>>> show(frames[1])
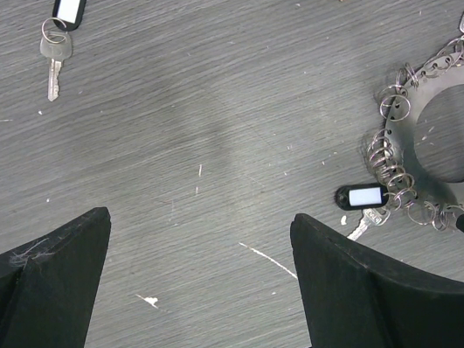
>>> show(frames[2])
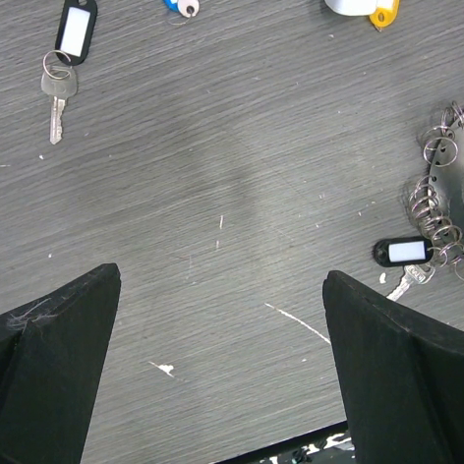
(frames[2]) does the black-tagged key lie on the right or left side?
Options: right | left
right

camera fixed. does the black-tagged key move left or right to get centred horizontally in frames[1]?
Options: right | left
left

